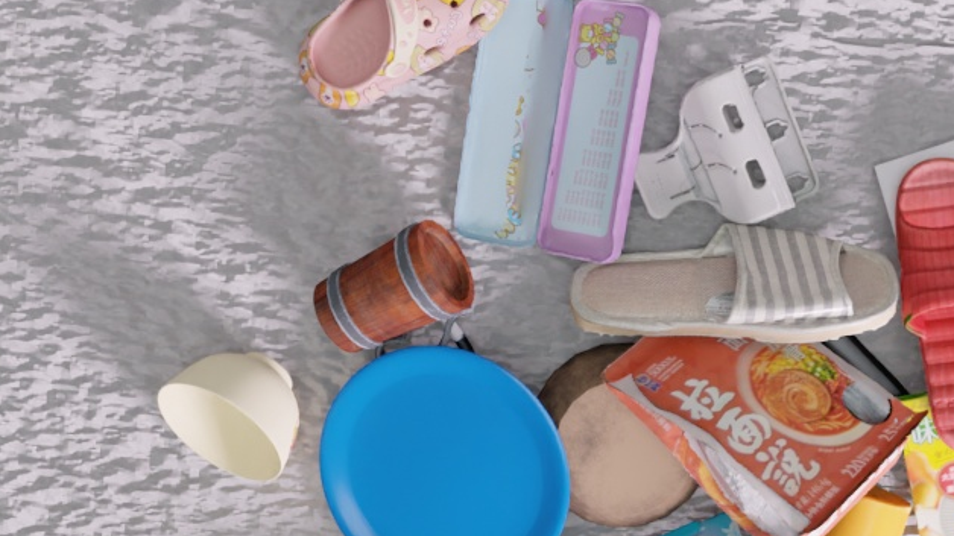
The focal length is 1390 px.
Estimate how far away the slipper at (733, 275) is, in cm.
115.2
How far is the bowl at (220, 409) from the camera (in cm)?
116.9
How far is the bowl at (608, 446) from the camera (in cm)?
119.1
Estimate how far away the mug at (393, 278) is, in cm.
115.7
